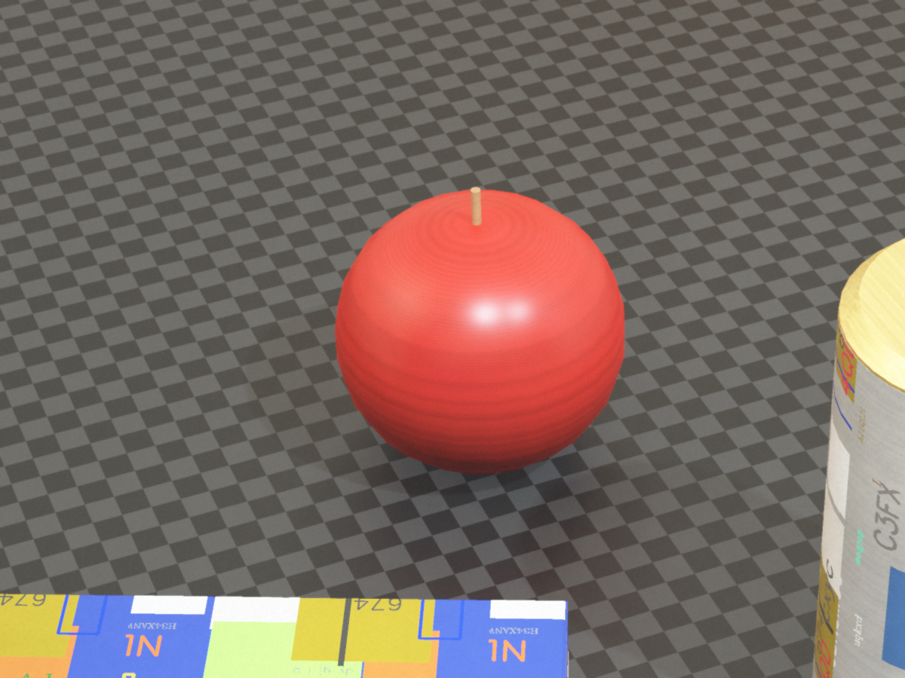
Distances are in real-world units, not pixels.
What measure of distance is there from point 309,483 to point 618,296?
0.319 ft

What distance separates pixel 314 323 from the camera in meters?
0.765

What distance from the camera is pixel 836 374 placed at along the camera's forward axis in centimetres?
57.1

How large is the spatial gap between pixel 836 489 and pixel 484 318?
0.385 ft

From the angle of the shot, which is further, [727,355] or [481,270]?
[727,355]

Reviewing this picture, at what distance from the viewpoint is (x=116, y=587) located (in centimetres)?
67.8

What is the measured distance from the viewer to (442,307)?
0.665m

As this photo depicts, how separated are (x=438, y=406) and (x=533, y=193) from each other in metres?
0.160

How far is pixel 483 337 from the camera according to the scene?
663 millimetres

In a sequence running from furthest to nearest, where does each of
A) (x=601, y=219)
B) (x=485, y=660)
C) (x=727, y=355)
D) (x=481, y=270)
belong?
(x=601, y=219) > (x=727, y=355) > (x=481, y=270) > (x=485, y=660)

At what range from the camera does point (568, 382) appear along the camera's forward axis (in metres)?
0.672

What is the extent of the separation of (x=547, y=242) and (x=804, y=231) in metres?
0.142

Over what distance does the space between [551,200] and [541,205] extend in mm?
116

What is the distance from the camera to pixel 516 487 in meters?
0.705

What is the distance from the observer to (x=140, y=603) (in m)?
0.530

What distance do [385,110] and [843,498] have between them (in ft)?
1.031

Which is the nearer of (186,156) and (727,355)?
(727,355)

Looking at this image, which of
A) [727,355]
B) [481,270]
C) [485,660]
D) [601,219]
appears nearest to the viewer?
[485,660]

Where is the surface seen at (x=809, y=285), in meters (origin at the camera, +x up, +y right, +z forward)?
(0.016, 0.104, 0.772)

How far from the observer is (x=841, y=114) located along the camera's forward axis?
0.843 m

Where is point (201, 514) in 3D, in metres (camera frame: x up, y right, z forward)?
(-0.047, -0.067, 0.700)

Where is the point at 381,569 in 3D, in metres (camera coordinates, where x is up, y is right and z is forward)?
(-0.059, -0.018, 0.681)

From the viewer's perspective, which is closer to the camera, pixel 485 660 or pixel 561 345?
pixel 485 660
